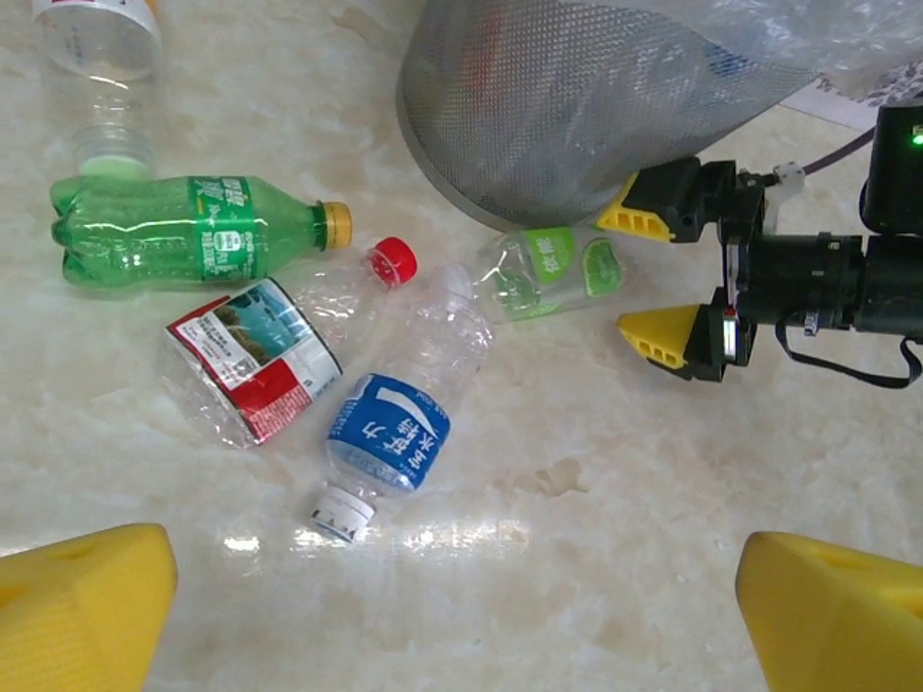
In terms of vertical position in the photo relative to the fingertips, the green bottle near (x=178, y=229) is further up.
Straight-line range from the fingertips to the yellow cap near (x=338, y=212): 0.30 m.
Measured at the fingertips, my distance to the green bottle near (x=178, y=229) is 0.27 m.
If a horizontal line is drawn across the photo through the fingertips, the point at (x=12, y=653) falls below it.
